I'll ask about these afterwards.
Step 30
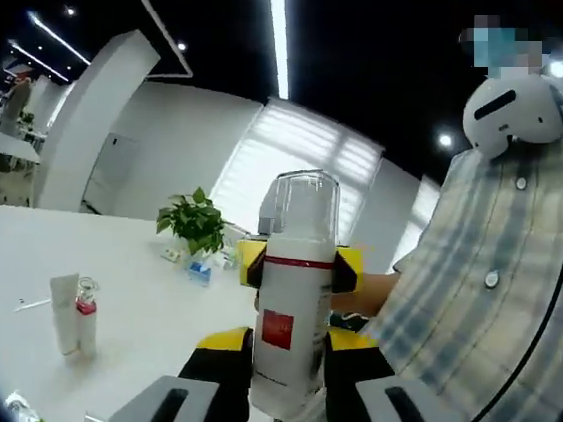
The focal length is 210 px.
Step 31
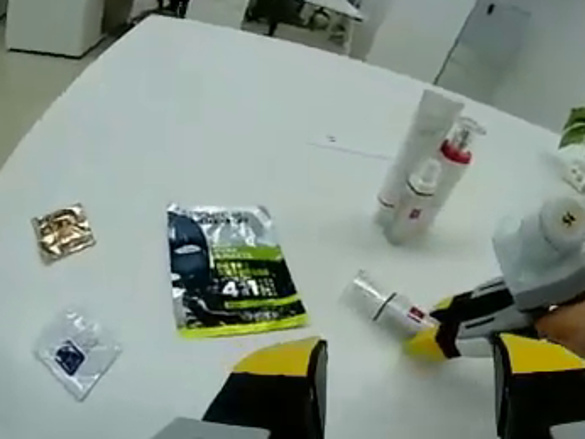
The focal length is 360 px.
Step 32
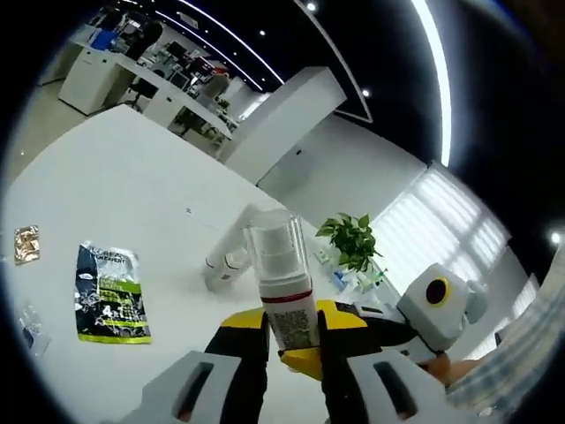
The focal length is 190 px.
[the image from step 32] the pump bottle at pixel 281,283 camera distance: 0.3 feet
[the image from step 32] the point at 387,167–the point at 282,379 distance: 9.5 feet
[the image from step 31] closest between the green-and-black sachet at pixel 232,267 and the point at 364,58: The green-and-black sachet at pixel 232,267
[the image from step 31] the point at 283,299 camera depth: 1.1 feet
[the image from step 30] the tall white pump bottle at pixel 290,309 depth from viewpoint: 0.3 feet
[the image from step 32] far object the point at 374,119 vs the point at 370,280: The point at 374,119
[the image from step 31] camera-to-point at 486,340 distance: 0.8 feet
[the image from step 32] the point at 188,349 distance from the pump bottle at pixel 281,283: 0.8 feet
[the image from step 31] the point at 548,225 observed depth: 0.6 feet
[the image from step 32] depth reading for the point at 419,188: 6.9 feet
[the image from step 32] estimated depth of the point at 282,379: 0.9 feet
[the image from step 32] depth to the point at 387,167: 8.1 feet
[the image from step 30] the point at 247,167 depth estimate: 8.1 feet
